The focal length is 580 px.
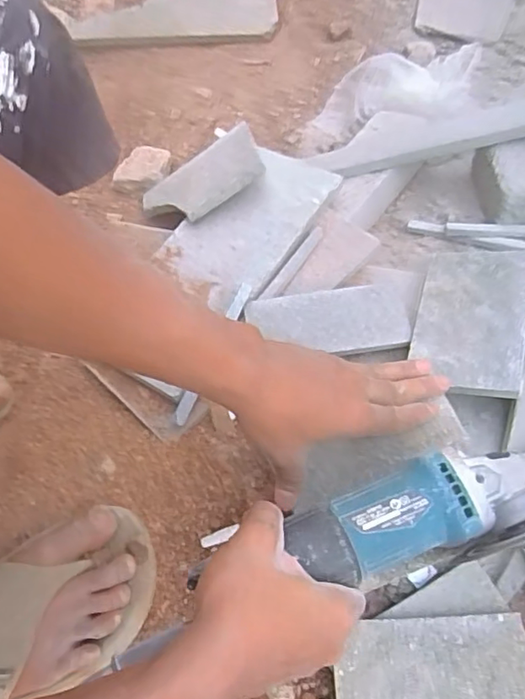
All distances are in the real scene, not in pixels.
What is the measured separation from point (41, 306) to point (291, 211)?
37.5cm

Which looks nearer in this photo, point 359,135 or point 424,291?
point 424,291

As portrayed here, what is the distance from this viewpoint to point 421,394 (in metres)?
0.46

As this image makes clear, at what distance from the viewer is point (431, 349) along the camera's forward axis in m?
0.54

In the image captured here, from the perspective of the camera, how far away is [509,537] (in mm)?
400

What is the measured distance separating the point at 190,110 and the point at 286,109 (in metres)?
0.13

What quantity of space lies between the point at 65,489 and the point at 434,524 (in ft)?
1.04

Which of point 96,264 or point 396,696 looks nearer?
point 96,264

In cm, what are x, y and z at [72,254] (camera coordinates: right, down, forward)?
(-9.8, -4.8, 29.6)

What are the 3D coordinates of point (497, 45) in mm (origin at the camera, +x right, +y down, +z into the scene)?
(310, -401, 837)

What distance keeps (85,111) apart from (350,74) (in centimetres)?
52.9

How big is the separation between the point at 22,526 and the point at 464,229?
1.744ft

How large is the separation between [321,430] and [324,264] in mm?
247

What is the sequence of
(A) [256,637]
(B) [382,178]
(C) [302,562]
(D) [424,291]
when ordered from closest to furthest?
(A) [256,637] < (C) [302,562] < (D) [424,291] < (B) [382,178]

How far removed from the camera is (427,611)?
0.46 metres

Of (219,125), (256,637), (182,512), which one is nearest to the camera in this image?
(256,637)

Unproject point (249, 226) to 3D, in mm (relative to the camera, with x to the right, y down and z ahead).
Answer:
(-16, -127, 621)

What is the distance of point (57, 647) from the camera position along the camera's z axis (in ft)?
1.35

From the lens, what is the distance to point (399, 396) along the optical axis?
0.45 metres

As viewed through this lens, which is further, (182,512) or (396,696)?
(182,512)

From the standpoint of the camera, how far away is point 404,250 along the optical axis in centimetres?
65.6

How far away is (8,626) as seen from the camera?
0.39 metres

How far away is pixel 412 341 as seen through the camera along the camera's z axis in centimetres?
55.0
